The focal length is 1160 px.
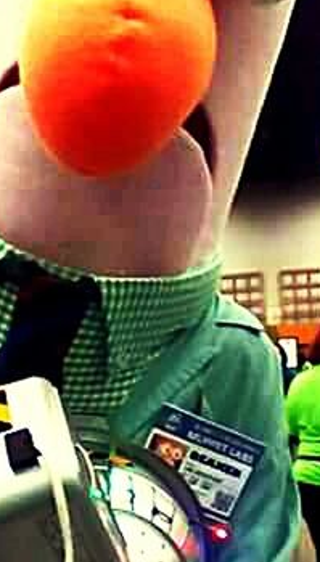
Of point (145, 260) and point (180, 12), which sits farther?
point (145, 260)

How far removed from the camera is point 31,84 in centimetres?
71

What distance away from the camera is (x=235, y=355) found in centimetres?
94

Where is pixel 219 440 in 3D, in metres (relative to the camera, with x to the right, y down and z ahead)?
(0.05, 0.12, 0.89)

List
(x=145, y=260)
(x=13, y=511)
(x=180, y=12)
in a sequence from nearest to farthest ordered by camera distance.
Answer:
(x=13, y=511) → (x=180, y=12) → (x=145, y=260)

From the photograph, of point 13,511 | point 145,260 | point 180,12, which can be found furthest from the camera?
point 145,260

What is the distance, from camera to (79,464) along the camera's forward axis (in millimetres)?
606

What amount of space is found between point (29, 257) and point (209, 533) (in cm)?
25

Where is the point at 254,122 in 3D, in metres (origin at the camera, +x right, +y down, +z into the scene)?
(0.07, -0.12, 0.90)

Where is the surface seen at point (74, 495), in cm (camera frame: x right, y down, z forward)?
(-4, 11, 58)

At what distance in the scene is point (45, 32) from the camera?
0.70m

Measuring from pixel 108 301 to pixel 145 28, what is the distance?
0.69 feet

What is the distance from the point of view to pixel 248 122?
0.88 metres

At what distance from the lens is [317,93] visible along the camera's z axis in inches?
322

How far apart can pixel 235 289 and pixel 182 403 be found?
11156 mm

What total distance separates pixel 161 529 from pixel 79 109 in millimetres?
300

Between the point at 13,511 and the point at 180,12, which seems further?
the point at 180,12

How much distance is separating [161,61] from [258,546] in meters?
0.40

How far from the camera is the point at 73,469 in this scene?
592mm

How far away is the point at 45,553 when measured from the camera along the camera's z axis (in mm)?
574

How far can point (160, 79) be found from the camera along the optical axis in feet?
2.26

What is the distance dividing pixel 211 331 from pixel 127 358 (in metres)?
0.11
